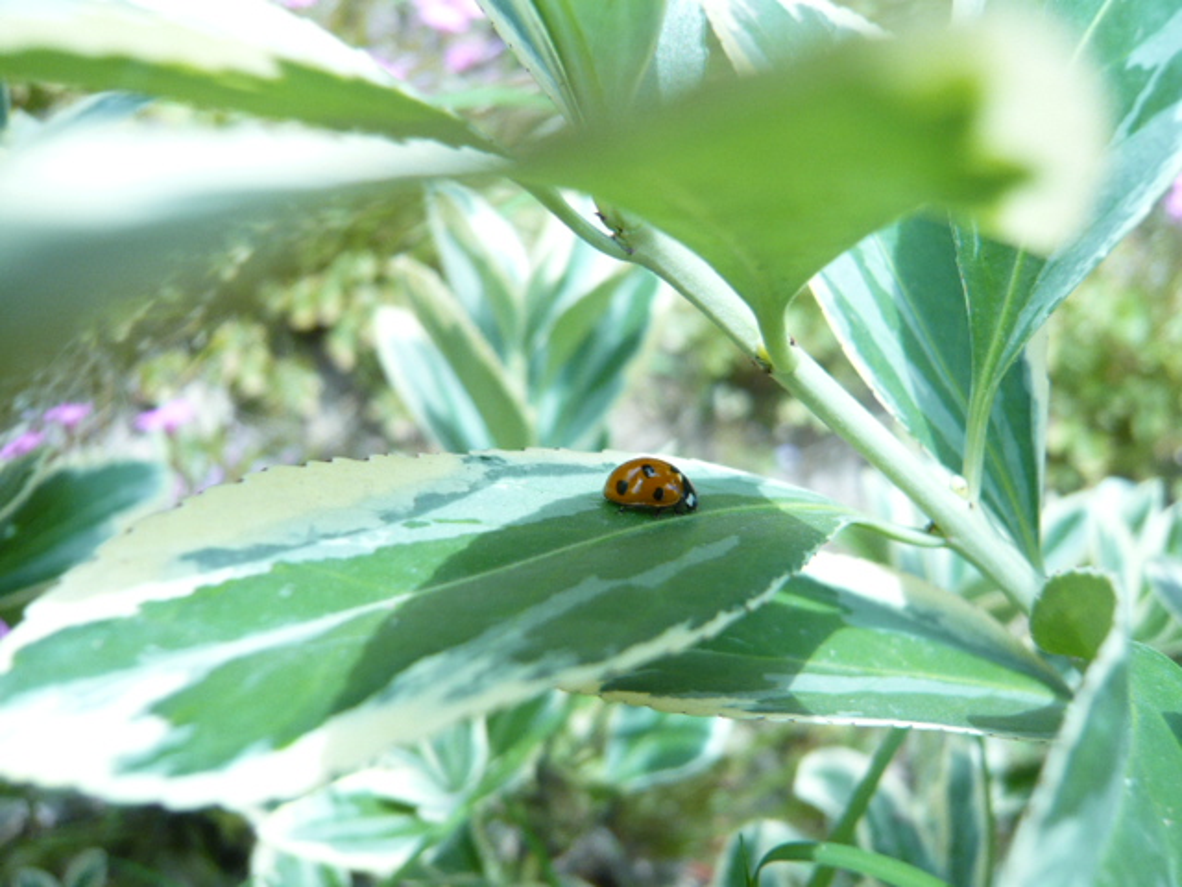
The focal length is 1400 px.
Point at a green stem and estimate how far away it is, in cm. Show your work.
Pixel: (819, 396)
Edge pixels: (523, 185), (1040, 588)
Apparent size = √((1040 − 523)² + (588 − 185)²) = 656 px
Actual size ≈ 4.9 cm
Depth = focal length × actual size / apparent size = 1400 × 4.9 / 656 = 10.5 cm
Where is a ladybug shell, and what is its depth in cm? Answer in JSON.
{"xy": [651, 486], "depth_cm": 10.9}
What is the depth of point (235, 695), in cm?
8.6
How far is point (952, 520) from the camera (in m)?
0.112
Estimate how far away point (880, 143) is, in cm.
5.9
